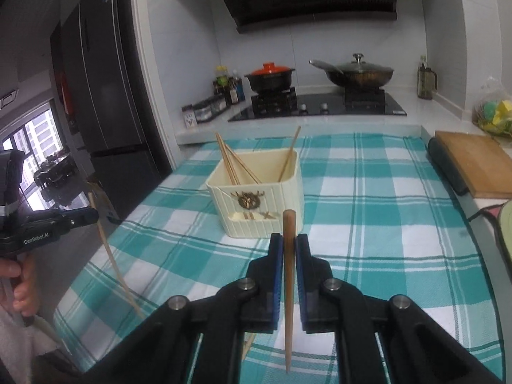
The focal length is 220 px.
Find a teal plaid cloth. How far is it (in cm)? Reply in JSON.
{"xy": [389, 229], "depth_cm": 38.1}
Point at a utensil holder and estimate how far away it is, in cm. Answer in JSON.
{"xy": [250, 208], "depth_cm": 37.6}
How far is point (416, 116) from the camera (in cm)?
73.2
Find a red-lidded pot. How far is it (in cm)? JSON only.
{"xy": [274, 78], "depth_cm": 93.6}
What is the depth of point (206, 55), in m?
1.09
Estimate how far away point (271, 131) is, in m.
0.82
